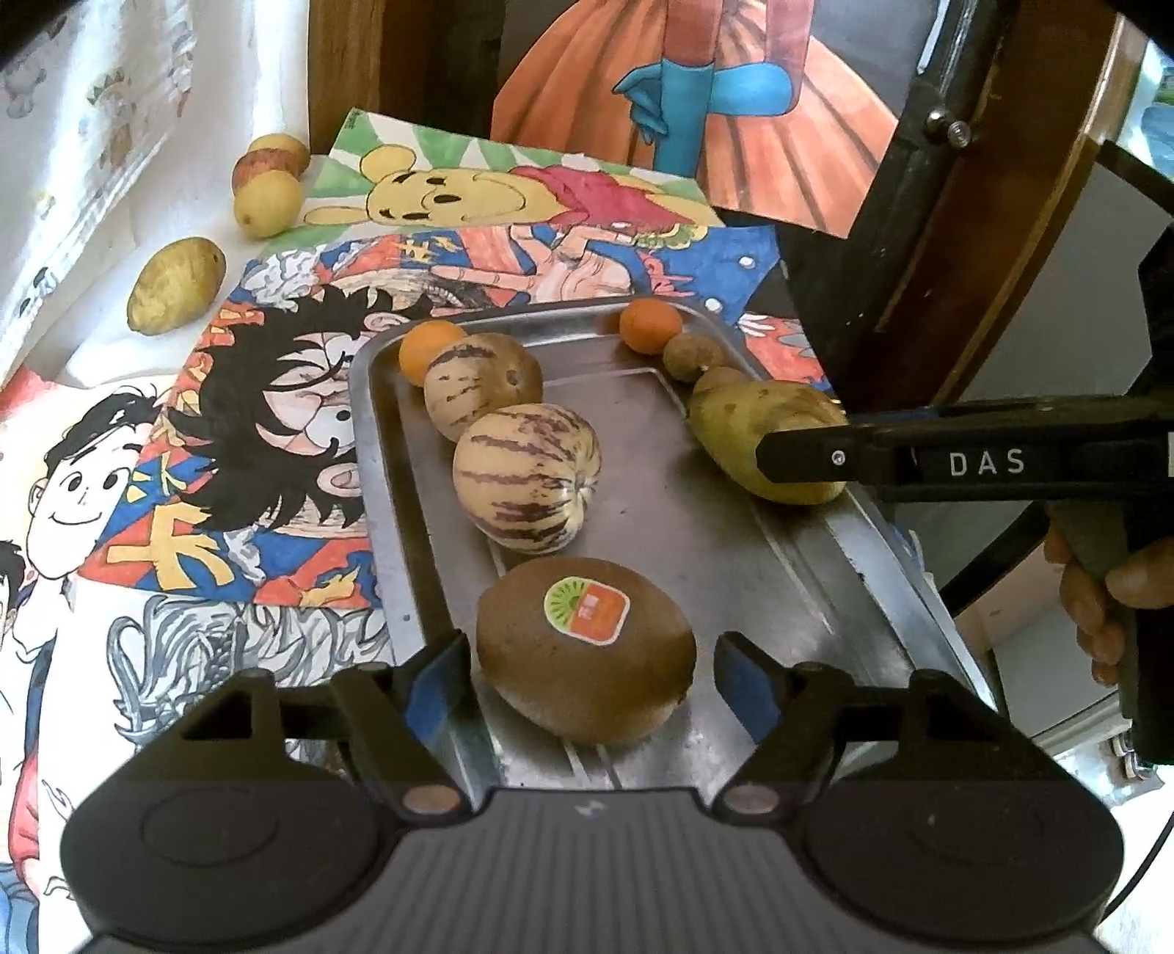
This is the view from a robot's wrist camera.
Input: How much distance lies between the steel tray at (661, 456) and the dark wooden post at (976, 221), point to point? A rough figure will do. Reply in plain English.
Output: Measured point to point, the steel tray and the dark wooden post are 779 mm apart.
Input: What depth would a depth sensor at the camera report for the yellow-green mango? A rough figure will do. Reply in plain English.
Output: Along the camera's viewing axis, the yellow-green mango is 210 mm out.
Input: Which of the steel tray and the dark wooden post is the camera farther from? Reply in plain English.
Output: Of the two, the steel tray and the dark wooden post, the farther is the dark wooden post.
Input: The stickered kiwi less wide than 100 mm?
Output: Yes.
